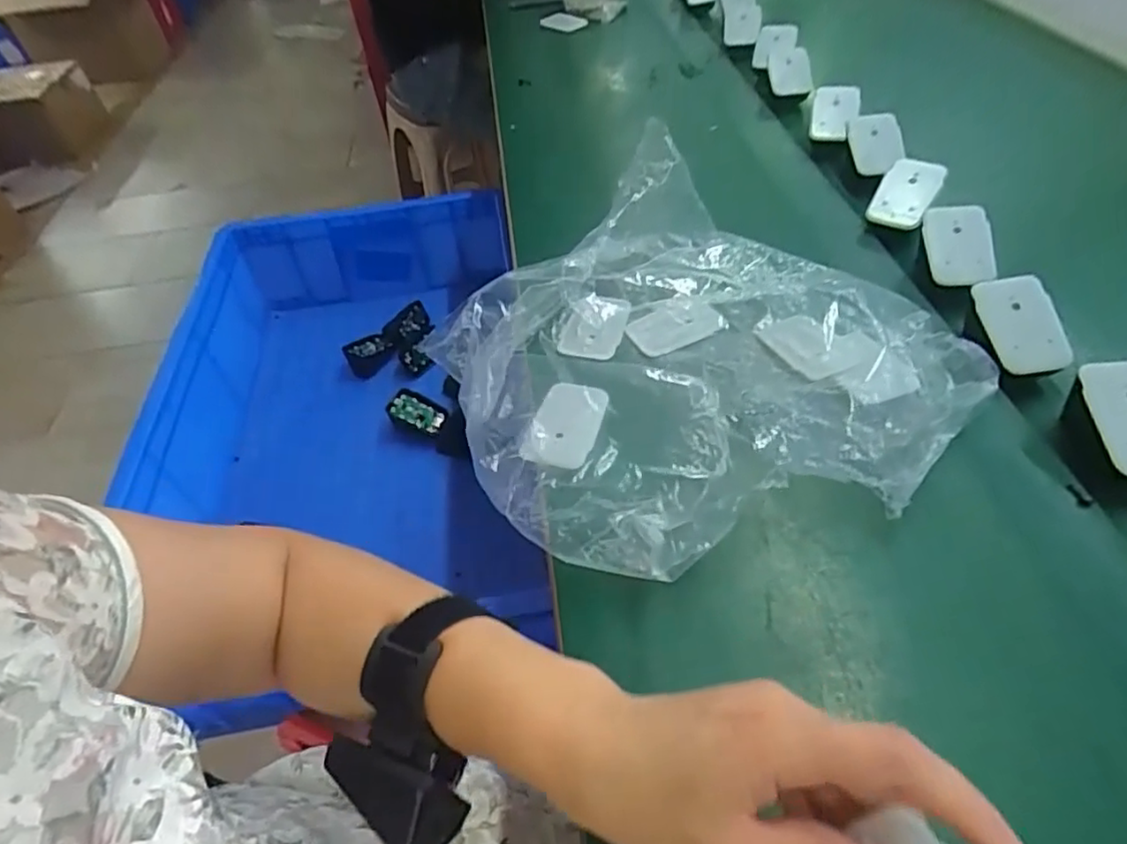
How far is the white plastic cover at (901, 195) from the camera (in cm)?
51.7
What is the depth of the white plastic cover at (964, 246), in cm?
47.3
